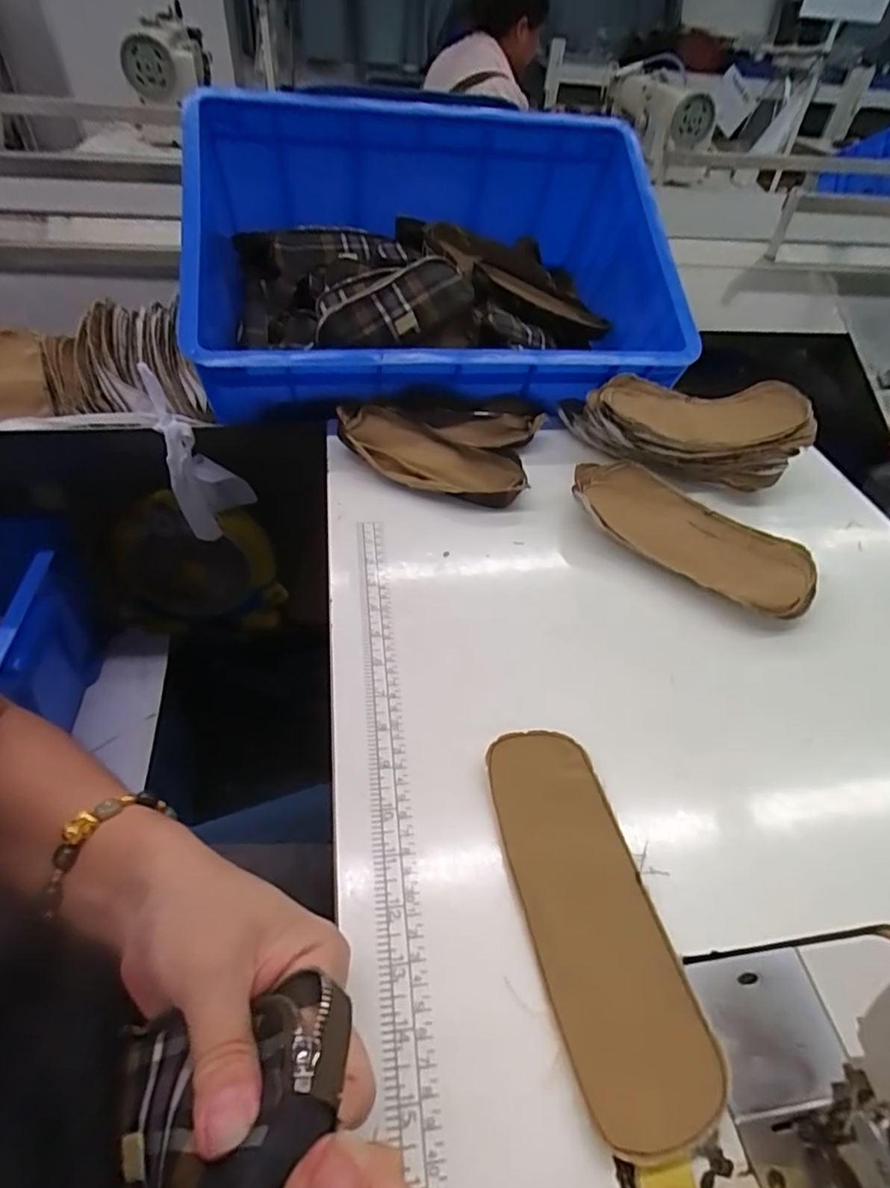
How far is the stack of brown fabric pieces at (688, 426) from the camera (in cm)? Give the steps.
Edges: (560, 420), (817, 430)
Actual span ≈ 26.0 cm
Apparent span = √((817 - 560)² + (430 - 420)²) = 257 px
Focal length ≈ 570 px
Depth = focal length × actual span / apparent span = 570 × 26.0 / 257 = 57.7 cm
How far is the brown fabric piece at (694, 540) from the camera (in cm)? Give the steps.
Edges: (573, 479), (813, 598)
Actual span ≈ 23.3 cm
Apparent span = √((813 - 573)² + (598 - 479)²) = 268 px
Depth = focal length × actual span / apparent span = 570 × 23.3 / 268 = 49.6 cm
